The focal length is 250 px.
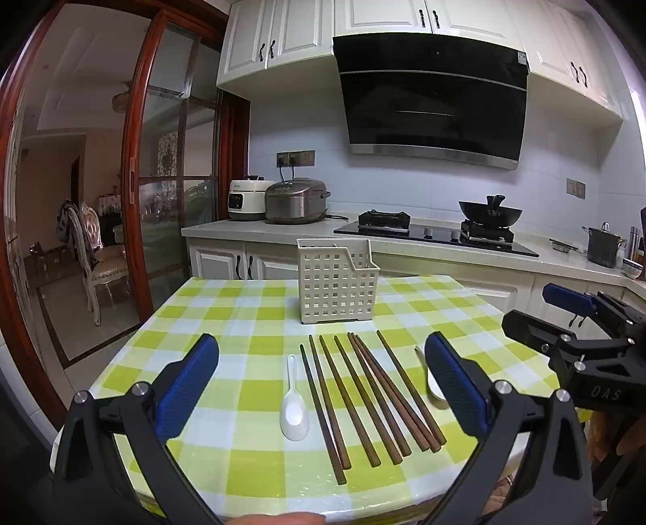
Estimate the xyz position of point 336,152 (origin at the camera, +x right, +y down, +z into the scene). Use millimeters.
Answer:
(83, -647, 1324)

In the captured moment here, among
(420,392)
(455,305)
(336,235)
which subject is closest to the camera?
(420,392)

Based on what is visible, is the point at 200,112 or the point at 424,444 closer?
the point at 424,444

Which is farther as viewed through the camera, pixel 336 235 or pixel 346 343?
pixel 336 235

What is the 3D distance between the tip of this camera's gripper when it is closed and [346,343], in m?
0.291

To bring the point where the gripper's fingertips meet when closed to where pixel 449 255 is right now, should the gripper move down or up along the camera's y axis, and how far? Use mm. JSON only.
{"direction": "up", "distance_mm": 67}

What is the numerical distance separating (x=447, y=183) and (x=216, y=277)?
1.269 meters

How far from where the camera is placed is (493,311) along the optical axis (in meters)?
0.491

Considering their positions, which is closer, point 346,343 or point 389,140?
point 346,343

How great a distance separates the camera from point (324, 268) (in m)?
0.433

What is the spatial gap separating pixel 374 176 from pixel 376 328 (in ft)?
3.463

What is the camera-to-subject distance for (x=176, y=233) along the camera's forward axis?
1248 millimetres

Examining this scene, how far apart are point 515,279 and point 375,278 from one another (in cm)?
59.0

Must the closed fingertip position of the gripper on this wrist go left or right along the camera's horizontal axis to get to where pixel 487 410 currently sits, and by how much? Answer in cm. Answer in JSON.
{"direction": "right", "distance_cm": 5.5}

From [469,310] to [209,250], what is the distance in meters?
1.062

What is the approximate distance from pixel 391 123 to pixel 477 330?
3.325 feet

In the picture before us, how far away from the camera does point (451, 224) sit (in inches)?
46.85

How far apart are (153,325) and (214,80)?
1.587 meters

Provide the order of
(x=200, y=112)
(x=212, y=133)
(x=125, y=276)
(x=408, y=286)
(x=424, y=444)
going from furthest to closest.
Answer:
(x=125, y=276) → (x=212, y=133) → (x=200, y=112) → (x=408, y=286) → (x=424, y=444)

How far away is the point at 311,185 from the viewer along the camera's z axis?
1.124 metres

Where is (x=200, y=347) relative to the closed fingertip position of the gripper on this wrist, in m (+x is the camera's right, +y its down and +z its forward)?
(-0.051, 0.000, -0.038)

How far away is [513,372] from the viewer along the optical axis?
0.288 meters

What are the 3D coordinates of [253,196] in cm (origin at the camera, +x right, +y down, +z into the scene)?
(-35.8, -36.1, 123.5)

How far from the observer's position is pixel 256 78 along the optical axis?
1055 millimetres

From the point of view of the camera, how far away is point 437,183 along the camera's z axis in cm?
117.6

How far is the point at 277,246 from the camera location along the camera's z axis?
941 mm

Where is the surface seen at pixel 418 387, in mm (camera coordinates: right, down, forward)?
(130, 165, 291)
